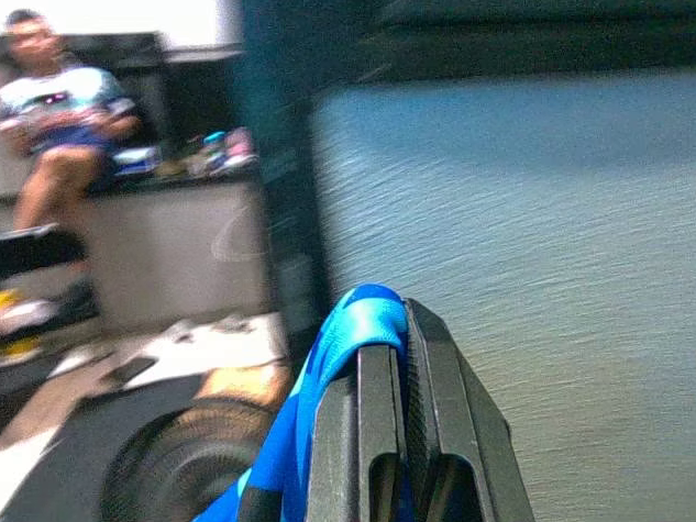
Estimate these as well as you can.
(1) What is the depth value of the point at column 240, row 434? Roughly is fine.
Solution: roughly 64 centimeters
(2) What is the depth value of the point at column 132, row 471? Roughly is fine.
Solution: roughly 63 centimeters
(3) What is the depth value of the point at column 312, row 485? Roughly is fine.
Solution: roughly 6 centimeters
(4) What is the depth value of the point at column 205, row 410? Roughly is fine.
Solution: roughly 64 centimeters
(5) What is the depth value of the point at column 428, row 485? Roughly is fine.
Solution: roughly 7 centimeters
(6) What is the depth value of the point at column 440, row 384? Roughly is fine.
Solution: roughly 8 centimeters
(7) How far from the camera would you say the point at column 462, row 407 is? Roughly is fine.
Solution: roughly 7 centimeters
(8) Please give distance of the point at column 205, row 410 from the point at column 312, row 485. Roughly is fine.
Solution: roughly 64 centimeters
